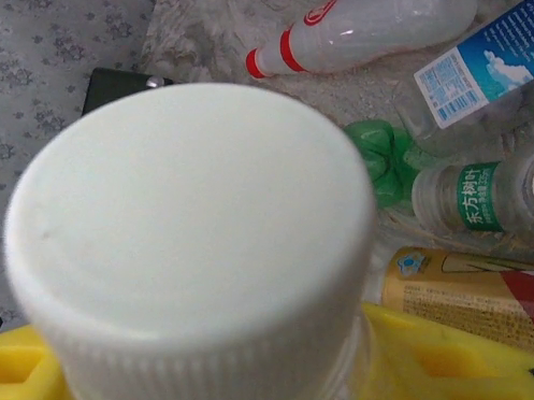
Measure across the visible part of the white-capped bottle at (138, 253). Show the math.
Real span ≈ 5.0 cm
Opposite edges: (4, 253), (370, 253)
Span in the image = 370 - 4 = 366 px
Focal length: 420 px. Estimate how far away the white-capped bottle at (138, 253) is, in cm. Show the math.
Distance = focal length × real span / span in the image = 420 × 5.0 / 366 = 5.7 cm
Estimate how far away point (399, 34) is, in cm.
28.0
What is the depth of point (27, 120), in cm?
63.7
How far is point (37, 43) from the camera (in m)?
0.61
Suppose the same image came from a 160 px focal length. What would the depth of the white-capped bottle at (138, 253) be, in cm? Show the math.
Distance = focal length × real span / span in the image = 160 × 5.0 / 366 = 2.2 cm
